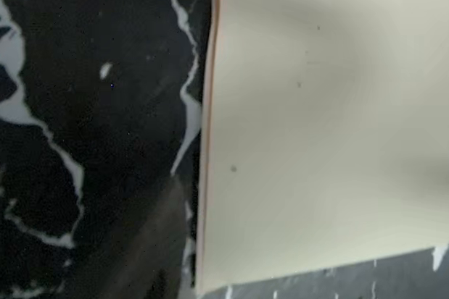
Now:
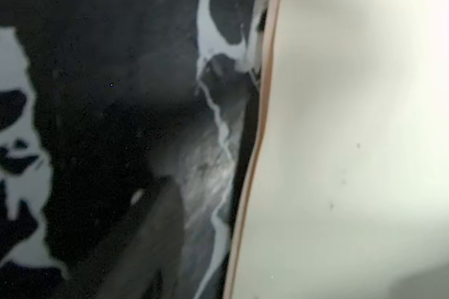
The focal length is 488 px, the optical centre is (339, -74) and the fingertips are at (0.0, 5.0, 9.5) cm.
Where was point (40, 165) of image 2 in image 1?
[13, 35]
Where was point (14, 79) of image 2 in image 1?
out of view
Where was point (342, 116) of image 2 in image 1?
[297, 7]
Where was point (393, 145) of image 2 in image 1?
[361, 36]
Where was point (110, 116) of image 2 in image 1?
out of view
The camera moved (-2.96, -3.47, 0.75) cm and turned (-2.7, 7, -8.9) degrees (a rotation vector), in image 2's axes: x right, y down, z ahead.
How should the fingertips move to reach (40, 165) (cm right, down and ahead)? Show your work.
Match in image 1: (13, 35)
Lens distortion: small
Without the rotation = (13, 35) rotated by (2.7, -7, 8.9) degrees = (-91, -40)
Disparity in y = -40 − 165 = -205 px
Pixels from centre = -40 − (-74) = 34 px
Depth = (focal length × move down − pixels from centre × move ahead) ÷ disparity = (488 × (-3.47) − 34 × 0.75) ÷ (-205) = (-1693.36 − 25.5) ÷ (-205) = -1718.86 ÷ (-205) = 8.4 cm
Right of the camera ≈ -5.2 cm
Down from the camera ≈ 3.9 cm
From the fingertips = (right, down, depth) − fingertips = (-5.2, 3.9, 8.4) − (0.0, 5.0, 9.5) = (-5.2, -1.1, -1.1) cm
Is that point where the fingertips would close? no
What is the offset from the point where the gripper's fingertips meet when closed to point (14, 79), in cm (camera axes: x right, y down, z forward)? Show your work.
Match in image 1: out of view, so can't triangulate
Depth ≈ 8.3 cm
Right of the camera = (x − centre x) × depth ÷ focal length = (14 − 339) × 8.3 ÷ 488 = -5.5 cm
Down from the camera = (y − centre y) × depth ÷ focal length = (79 − (-74)) × 8.3 ÷ 488 = 2.6 cm
From the fingertips = (right, down, depth) − fingertips = (-5.5, 2.6, 8.3) − (0.0, 5.0, 9.5) = (-5.5, -2.4, -1.2) cm
Is that point where the fingertips would close? no
